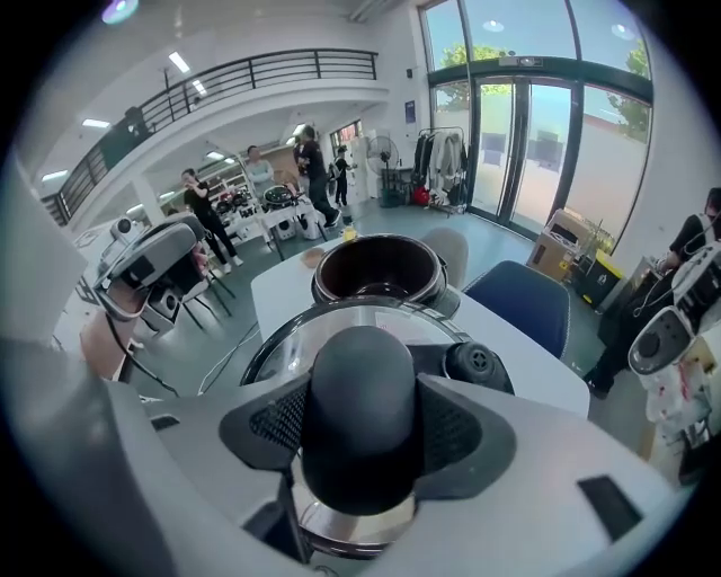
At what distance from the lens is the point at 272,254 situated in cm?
325.4

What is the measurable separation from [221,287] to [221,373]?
1.863 m

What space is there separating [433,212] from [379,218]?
137.5 cm

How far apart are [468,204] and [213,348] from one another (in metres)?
5.640

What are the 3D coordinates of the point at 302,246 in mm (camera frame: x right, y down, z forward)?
(-1154, -925, 3241)

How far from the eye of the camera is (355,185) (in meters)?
5.636

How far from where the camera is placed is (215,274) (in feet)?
9.639

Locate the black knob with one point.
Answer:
(363, 394)

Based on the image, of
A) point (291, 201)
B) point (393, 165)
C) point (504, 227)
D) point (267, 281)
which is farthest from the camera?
point (393, 165)

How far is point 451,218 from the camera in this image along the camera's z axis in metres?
3.494

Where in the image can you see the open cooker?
(377,271)

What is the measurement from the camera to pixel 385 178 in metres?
4.524

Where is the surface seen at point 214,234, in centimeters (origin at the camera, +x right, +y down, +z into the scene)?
(-274.1, -108.6, 254.2)

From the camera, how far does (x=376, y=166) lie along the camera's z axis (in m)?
4.530

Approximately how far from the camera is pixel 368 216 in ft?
13.394

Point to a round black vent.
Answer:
[471, 361]

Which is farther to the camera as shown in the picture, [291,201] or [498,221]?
[498,221]

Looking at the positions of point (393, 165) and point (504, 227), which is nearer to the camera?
point (504, 227)

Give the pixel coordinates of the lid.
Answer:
(287, 338)

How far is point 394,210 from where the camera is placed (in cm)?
422.5

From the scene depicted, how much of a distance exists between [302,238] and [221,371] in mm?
2932
